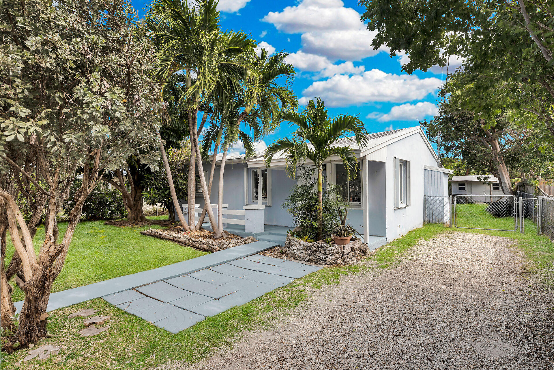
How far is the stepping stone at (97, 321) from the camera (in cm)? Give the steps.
Edges: (83, 322), (109, 319)
True size: about 34.0 cm
Size in the image = sqrt((109 - 83)^2 + (322 - 319)^2) = 26 px
Focal length: about 300 px
Distance from the camera = focal length * true size / size in the image = 300 * 34.0 / 26 = 392.3 cm
